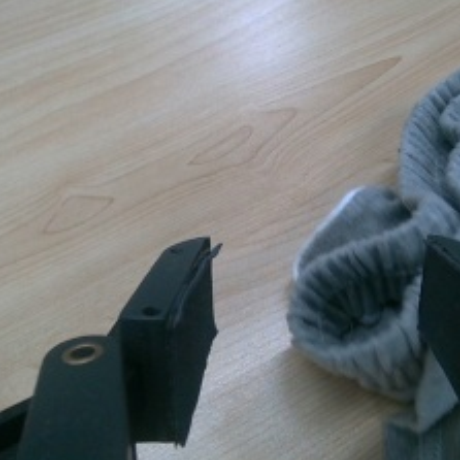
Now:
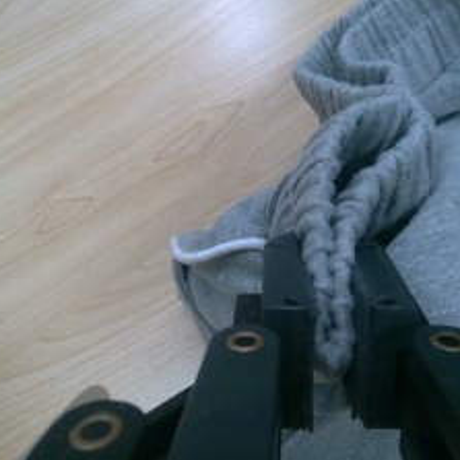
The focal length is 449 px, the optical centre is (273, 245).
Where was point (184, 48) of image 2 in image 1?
[234, 44]
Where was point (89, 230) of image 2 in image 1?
[106, 236]
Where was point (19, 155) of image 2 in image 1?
[32, 139]
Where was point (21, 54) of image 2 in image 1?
[48, 28]
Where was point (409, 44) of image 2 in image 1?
moved
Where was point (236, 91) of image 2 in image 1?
[290, 98]
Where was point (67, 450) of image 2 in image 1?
on the gripper
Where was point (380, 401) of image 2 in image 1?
on the gripper
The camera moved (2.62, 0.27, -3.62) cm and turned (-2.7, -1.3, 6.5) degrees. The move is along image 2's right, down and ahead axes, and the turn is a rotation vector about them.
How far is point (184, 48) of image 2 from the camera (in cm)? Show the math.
Same point in image 1: (234, 44)
Lens distortion: small
With the camera's turn undone = (234, 44) rotated by (2.7, 1.3, -6.5) degrees = (219, 24)
Shift in x = 219 - 184 = 35 px
Pixels from centre = 219 - 273 = -54 px
Depth = (focal length * move right - pixels from centre * move ahead) / shift = (449 * 2.62 - (-54) * (-3.62)) / 35 = (1176.38 - 195.48) / 35 = 980.9 / 35 = 28.0 cm
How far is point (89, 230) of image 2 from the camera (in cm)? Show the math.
Same point in image 1: (106, 236)
Lens distortion: small
With the camera's turn undone = (106, 236) rotated by (2.7, 1.3, -6.5) degrees = (116, 233)
Shift in x = 116 - 89 = 27 px
Pixels from centre = 116 - 273 = -157 px
Depth = (focal length * move right - pixels from centre * move ahead) / shift = (449 * 2.62 - (-157) * (-3.62)) / 27 = (1176.38 - 568.34) / 27 = 608.04 / 27 = 22.5 cm
